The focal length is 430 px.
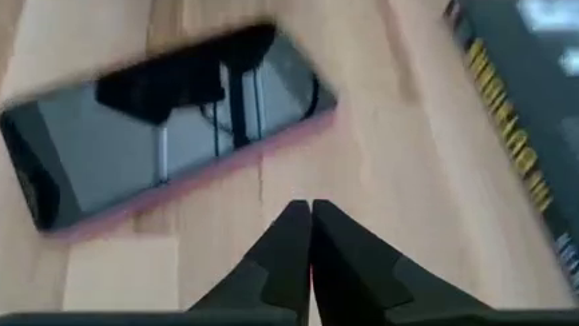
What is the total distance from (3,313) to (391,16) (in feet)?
0.822

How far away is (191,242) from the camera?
0.600ft

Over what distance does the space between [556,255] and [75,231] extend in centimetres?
21.4

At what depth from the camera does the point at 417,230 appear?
0.203 m

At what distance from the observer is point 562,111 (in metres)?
0.235

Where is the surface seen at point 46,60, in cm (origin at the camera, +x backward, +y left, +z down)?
(-21.4, 12.4, -5.2)

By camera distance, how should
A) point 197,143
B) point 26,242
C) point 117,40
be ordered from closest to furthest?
point 26,242 < point 197,143 < point 117,40

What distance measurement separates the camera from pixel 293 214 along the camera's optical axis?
9.3 centimetres

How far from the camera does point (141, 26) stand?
0.768 feet

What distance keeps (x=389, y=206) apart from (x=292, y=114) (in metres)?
0.065

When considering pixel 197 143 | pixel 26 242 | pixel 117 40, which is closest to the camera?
pixel 26 242

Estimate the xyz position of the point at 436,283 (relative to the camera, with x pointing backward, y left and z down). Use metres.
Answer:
(-0.067, -0.022, 0.018)

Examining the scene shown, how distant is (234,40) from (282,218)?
0.546 ft

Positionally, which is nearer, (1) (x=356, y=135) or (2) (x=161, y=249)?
(2) (x=161, y=249)

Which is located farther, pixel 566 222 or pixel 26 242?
pixel 566 222

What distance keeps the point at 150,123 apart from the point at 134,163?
0.022 metres

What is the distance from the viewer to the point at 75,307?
164 mm

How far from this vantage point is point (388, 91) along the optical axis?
240 millimetres

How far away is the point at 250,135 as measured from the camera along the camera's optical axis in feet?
0.683

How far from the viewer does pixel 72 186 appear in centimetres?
18.2

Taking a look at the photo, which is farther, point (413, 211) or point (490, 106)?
point (490, 106)

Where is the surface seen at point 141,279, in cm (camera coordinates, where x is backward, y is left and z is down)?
(-17.3, 5.9, 4.7)
